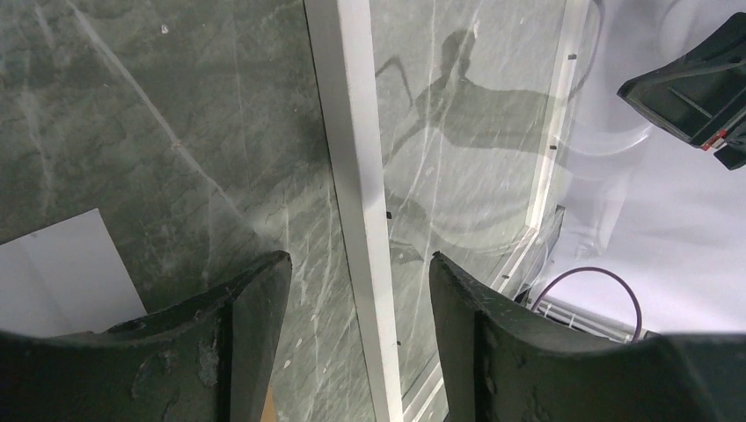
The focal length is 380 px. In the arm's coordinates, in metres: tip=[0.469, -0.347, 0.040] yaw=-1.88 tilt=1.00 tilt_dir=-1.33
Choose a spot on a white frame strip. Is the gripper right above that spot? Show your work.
White frame strip: at (338, 18)
Going straight down, the gripper lands at: (312, 239)
Offset right in the picture ≈ 0.003 m
Offset up in the picture ≈ 0.084 m
Picture right, in the arm's axes = (cos(yaw), sin(yaw)) = (cos(-1.88), sin(-1.88)) = (-0.304, -0.953)
Picture up, in the arm's axes = (-sin(yaw), cos(yaw)) = (0.953, -0.304)
Move = offset right × picture right + offset up × picture up = 0.003 × (-0.304, -0.953) + 0.084 × (0.953, -0.304) = (0.079, -0.028) m
Target = tip + move = (0.469, -0.347) + (0.079, -0.028) = (0.548, -0.375) m
Distance to move = √(0.079² + (-0.028)²) = 0.084 m
Lined up (within 0.02 m)? 0.084 ≥ 0.02, so no
